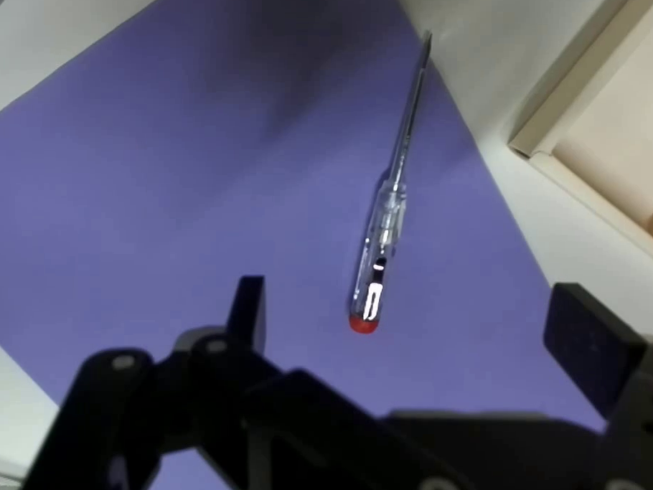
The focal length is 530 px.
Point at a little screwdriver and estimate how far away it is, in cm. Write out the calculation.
Position in the image: (382, 243)
Opposite edges: (357, 332), (431, 38)
Span in the image = √((431 - 357)² + (332 - 38)²) = 303 px
Actual span ≈ 14.0 cm
Distance = focal length · actual span / span in the image = 530 · 14.0 / 303 = 24.5 cm
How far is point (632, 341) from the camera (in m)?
0.12
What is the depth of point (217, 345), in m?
0.12
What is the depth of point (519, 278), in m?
0.27
